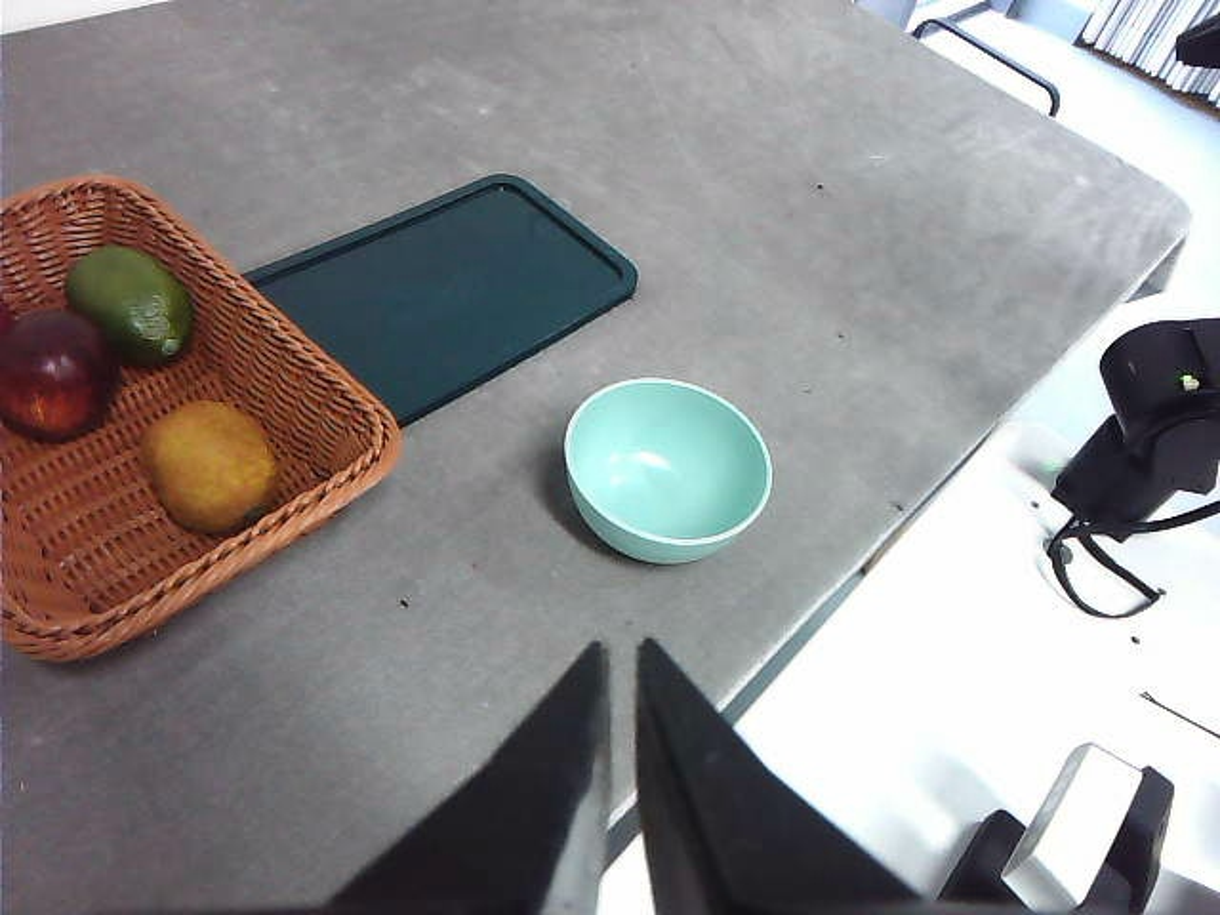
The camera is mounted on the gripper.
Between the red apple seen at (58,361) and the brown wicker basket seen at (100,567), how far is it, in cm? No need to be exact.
about 11 cm

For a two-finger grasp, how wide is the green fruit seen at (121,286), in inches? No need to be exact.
about 2 in

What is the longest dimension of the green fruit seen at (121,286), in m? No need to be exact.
about 0.07 m

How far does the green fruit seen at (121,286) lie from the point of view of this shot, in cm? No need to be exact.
about 48 cm

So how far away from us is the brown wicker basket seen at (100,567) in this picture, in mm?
about 432 mm

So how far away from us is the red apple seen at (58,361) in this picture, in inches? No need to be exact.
about 17 in

